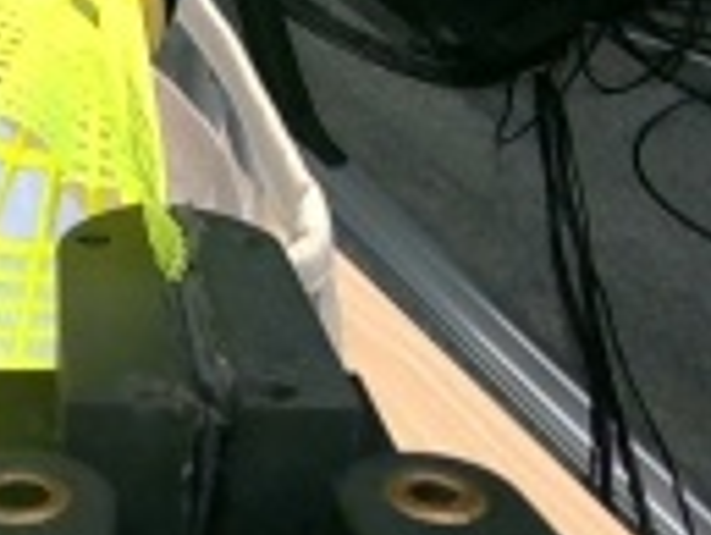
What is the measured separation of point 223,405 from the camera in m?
0.082

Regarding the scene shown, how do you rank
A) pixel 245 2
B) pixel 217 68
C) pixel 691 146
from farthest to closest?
pixel 691 146, pixel 245 2, pixel 217 68

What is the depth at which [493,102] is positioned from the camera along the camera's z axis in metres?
1.673

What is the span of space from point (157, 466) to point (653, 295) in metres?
1.467

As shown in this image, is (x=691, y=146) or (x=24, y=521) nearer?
(x=24, y=521)

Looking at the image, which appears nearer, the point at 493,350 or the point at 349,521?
the point at 349,521

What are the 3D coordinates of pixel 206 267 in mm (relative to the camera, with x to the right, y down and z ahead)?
(-13, 0, 107)

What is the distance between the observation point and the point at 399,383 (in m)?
0.481

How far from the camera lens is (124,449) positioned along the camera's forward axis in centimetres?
7.9

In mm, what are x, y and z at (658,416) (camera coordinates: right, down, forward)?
(307, 156, 1383)

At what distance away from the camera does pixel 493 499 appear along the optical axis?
7.6 centimetres

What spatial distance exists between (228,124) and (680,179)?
1.470 meters

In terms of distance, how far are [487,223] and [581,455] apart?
1.066 ft

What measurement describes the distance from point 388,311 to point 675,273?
1.094m

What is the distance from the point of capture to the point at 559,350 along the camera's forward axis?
1411 millimetres

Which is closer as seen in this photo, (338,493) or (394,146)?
(338,493)

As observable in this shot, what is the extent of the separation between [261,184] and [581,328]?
1246mm

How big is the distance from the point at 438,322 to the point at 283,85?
34.4cm

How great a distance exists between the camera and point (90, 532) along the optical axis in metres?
0.068

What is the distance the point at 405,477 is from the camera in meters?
0.078

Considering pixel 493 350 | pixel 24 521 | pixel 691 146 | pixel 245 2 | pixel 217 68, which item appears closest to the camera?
pixel 24 521

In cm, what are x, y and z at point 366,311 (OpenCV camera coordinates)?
(0.2, 1.8, 50.0)

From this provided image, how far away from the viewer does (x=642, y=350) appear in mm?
1442
